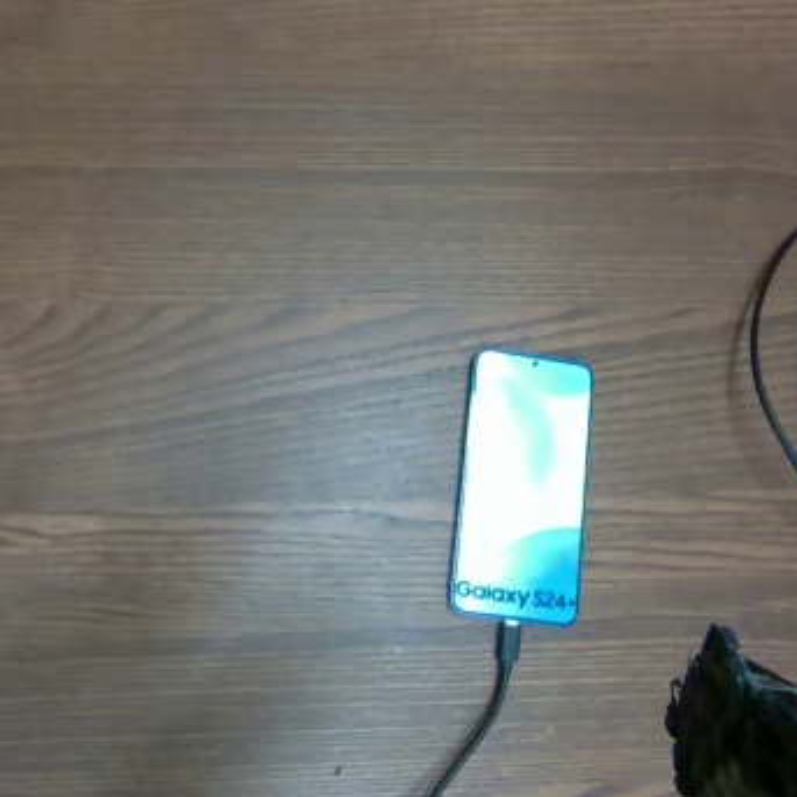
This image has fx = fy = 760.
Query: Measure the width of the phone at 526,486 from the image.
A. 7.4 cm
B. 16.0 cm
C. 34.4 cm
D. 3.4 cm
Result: A.
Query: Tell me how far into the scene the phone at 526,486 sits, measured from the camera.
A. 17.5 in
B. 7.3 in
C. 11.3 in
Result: A.
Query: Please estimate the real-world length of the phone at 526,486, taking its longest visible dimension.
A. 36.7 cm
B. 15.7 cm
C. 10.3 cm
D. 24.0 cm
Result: B.
